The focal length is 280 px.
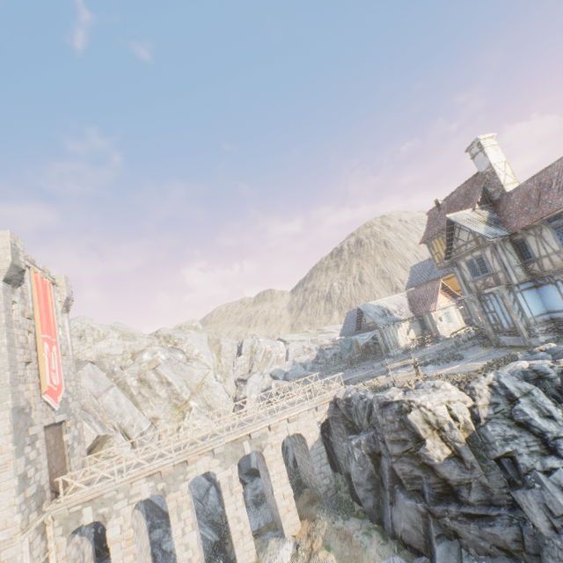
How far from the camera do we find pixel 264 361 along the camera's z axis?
40.2m

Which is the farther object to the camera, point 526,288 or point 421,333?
point 421,333

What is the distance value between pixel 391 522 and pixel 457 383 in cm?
818

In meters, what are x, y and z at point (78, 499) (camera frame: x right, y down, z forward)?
(-10.64, 11.43, 14.77)

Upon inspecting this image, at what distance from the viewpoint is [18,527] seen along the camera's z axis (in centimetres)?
1229

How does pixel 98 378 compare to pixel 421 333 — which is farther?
pixel 421 333

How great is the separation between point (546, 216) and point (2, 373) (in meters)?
29.5

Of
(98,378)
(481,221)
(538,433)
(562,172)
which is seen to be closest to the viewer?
(538,433)

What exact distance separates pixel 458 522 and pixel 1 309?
78.0ft

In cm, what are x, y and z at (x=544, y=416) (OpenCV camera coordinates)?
(1087, 557, 1161)

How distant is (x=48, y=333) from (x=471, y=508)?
2474cm

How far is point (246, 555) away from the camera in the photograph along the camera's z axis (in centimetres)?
1641

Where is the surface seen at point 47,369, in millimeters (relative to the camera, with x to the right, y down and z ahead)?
(-14249, 5373, 17109)

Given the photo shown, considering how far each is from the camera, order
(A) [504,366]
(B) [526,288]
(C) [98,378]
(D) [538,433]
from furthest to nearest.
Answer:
(C) [98,378], (B) [526,288], (A) [504,366], (D) [538,433]

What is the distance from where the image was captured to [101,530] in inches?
740

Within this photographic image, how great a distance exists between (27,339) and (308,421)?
59.0ft

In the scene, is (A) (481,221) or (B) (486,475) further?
(A) (481,221)

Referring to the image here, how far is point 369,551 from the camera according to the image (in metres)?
14.3

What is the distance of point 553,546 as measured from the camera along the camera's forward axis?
9.69 metres

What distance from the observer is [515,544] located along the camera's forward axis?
10.7m

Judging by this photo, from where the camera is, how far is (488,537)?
1122 centimetres

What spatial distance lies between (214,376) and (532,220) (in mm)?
34703

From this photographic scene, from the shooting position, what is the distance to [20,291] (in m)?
16.4
